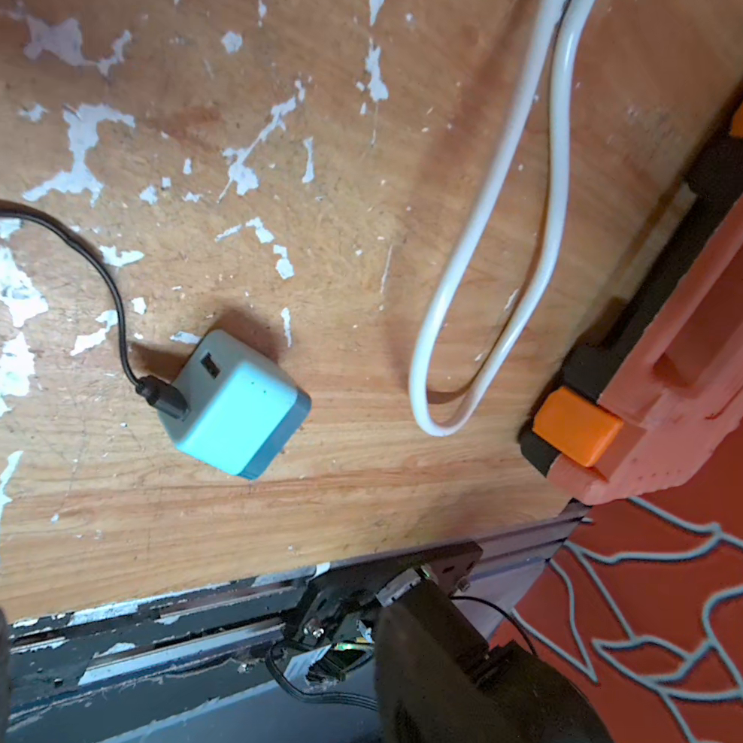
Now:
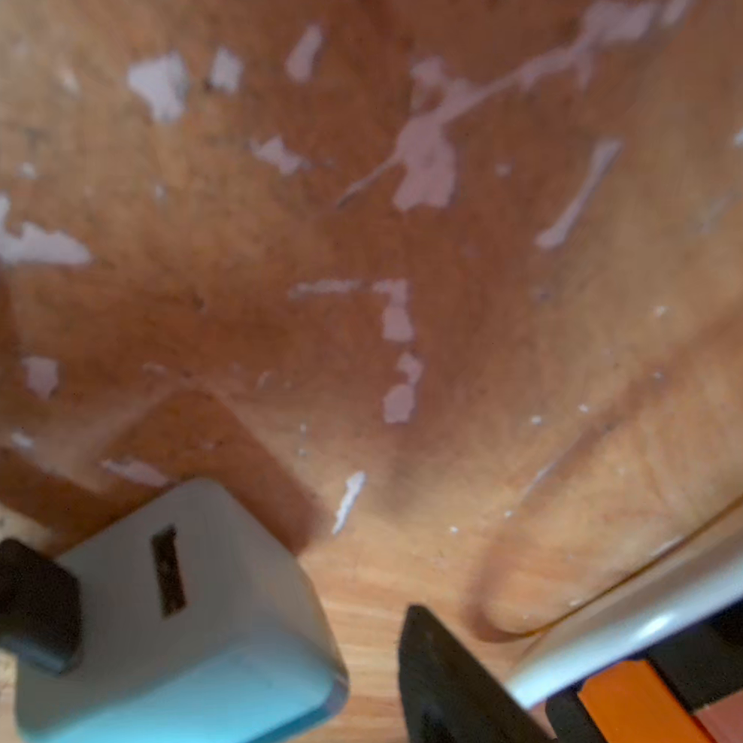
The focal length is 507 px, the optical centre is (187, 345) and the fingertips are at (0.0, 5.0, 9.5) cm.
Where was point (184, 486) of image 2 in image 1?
[207, 337]
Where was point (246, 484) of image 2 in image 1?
[234, 329]
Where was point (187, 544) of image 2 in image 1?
[215, 353]
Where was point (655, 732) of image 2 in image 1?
[581, 428]
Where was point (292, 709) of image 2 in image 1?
[283, 407]
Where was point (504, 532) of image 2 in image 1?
[387, 319]
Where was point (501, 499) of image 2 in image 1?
[371, 300]
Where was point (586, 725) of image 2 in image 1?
[543, 446]
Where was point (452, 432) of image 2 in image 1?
[318, 272]
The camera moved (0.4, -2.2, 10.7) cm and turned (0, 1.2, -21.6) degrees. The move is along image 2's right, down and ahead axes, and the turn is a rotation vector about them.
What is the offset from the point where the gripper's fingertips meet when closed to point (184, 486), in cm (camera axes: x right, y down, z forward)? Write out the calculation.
Match in image 1: (207, 337)
Lens distortion: small
Without the rotation = (207, 337) rotated by (0, -1.2, 21.6) degrees = (198, 343)
Disparity in y = 343 - 486 = -143 px
Pixels from centre = 343 - 345 = -2 px
Depth = (focal length · move down - pixels from centre · move ahead) / disparity = (507 · (-2.2) - (-2) · 10.7) / (-143) = (-1115.4 - (-21.4)) / (-143) = -1094 / (-143) = 7.7 cm
Right of the camera = (x - centre x) · depth / focal length = (184 - 187) · 7.7 / 507 = 0.0 cm
Down from the camera = (y - centre y) · depth / focal length = (486 - 345) · 7.7 / 507 = 2.1 cm
Offset = (right, down, depth) - fingertips = (0.0, 2.1, 7.7) - (0.0, 5.0, 9.5) = (0.0, -2.9, -1.8) cm
Would closing now pinch that exact spot? no
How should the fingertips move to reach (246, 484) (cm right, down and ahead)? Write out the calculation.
Match in image 1: (234, 329)
Lens distortion: small
Without the rotation = (234, 329) rotated by (0, -1.2, 21.6) degrees = (226, 345)
Disparity in y = 345 - 484 = -139 px
Pixels from centre = 345 - 345 = 0 px
Depth = (focal length · move down - pixels from centre · move ahead) / disparity = (507 · (-2.2) - 0 · 10.7) / (-139) = (-1115.4 - 0) / (-139) = -1115.4 / (-139) = 8.0 cm
Right of the camera = (x - centre x) · depth / focal length = (246 - 187) · 8.0 / 507 = 0.9 cm
Down from the camera = (y - centre y) · depth / focal length = (484 - 345) · 8.0 / 507 = 2.2 cm
Offset = (right, down, depth) - fingertips = (0.9, 2.2, 8.0) - (0.0, 5.0, 9.5) = (0.9, -2.8, -1.5) cm
Would closing now pinch that exact spot? no
